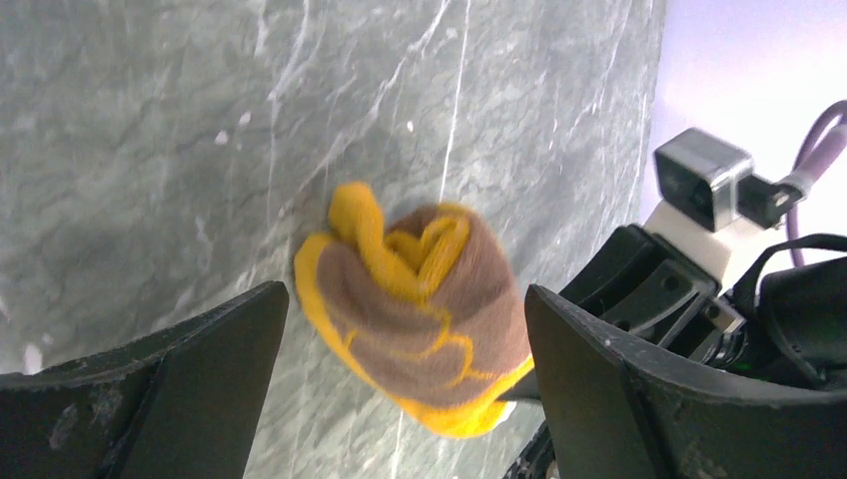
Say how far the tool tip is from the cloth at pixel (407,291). 0.3 inches
